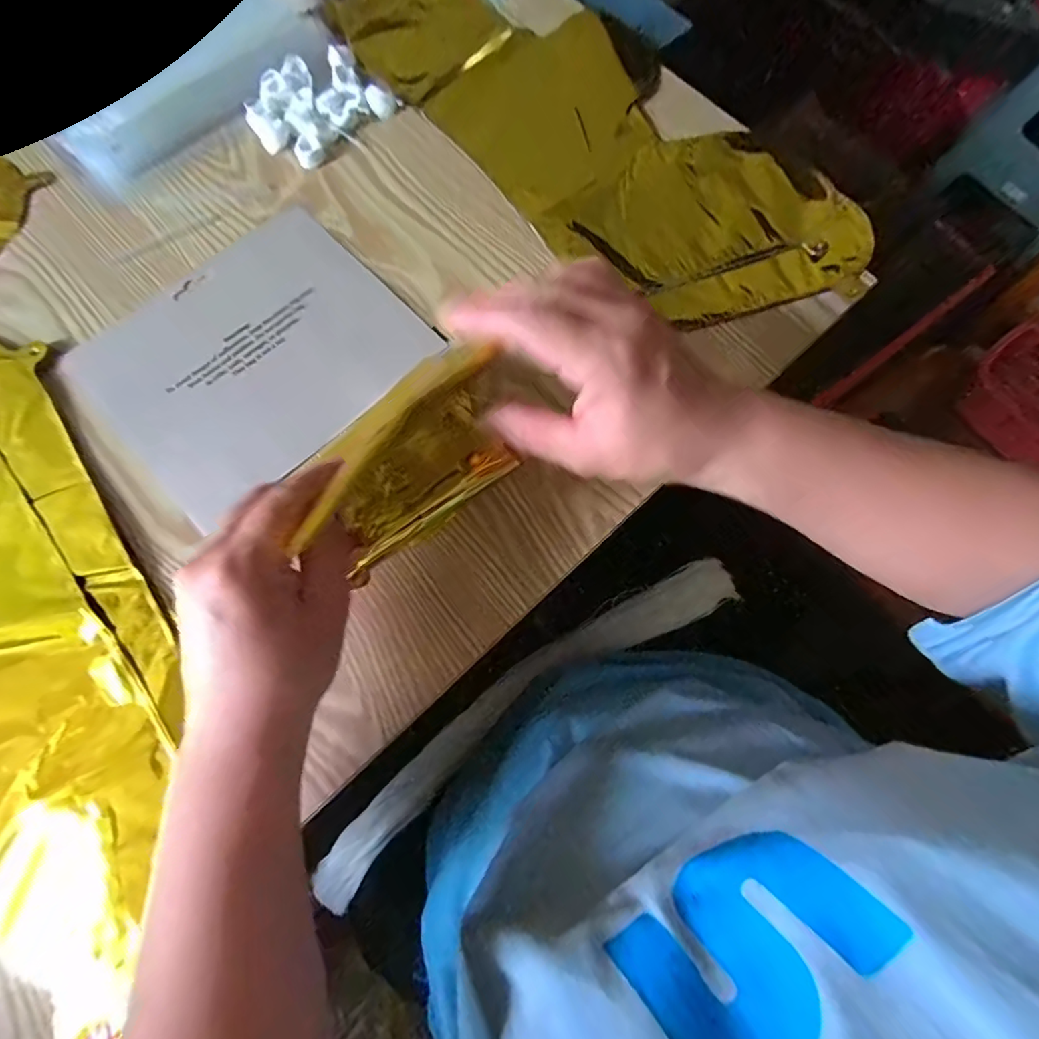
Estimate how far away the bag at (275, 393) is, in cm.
34.9
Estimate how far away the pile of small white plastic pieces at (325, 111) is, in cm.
40.4
